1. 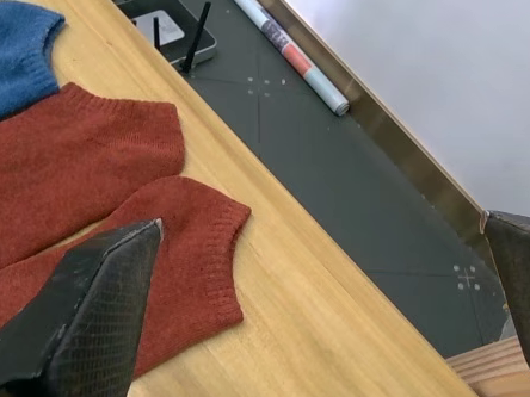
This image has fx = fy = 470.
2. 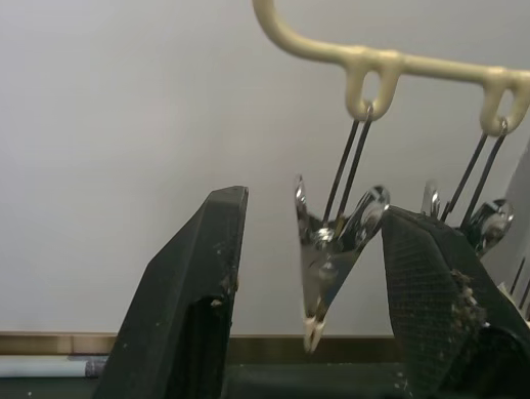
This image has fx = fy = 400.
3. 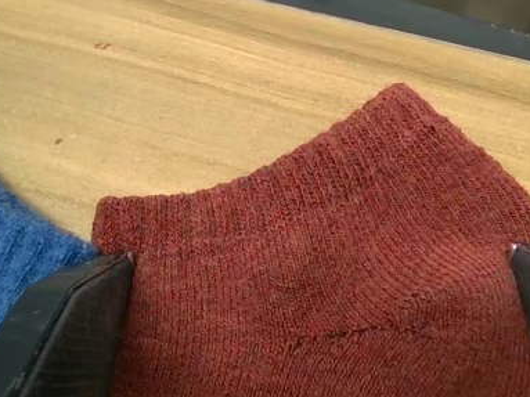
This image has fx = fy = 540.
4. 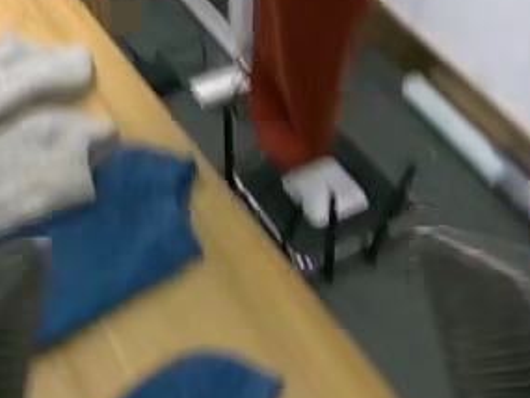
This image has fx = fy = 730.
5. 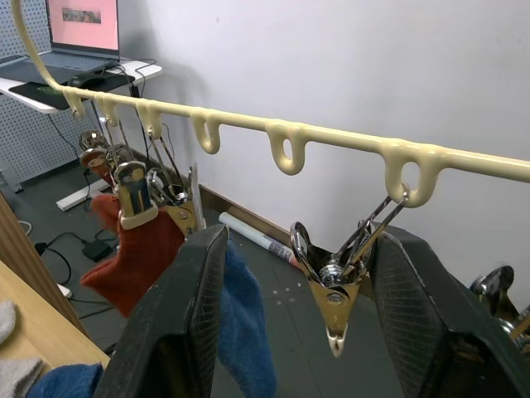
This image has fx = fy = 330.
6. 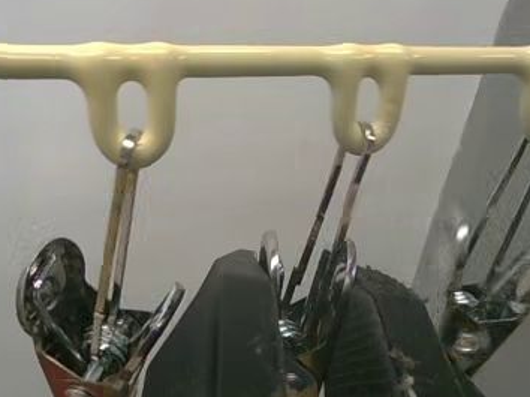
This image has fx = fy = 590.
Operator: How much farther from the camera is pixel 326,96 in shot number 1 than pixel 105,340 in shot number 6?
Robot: 41.4 inches
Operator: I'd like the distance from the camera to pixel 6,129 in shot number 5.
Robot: 52.8 inches
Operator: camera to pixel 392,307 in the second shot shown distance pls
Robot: 3.8 inches
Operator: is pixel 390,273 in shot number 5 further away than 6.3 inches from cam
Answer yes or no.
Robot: no
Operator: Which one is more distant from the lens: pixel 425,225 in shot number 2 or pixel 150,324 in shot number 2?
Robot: pixel 425,225 in shot number 2
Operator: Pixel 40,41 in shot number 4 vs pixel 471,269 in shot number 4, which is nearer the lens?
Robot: pixel 471,269 in shot number 4
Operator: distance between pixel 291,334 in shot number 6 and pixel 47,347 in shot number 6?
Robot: 1.9 inches
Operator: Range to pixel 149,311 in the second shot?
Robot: 2.5 inches
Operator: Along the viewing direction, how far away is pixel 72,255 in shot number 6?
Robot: 4.7 inches
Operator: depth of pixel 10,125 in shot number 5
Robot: 52.9 inches
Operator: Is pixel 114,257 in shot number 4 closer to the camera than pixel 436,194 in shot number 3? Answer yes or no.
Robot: no
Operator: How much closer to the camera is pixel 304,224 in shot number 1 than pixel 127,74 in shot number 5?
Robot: 27.9 inches
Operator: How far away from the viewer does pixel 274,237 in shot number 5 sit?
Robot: 48.1 inches
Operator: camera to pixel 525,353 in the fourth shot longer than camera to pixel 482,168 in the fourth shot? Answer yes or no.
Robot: no
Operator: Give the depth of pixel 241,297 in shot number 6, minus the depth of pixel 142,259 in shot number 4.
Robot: -12.3 inches
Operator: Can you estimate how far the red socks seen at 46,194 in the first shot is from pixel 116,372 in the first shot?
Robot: 8.4 inches
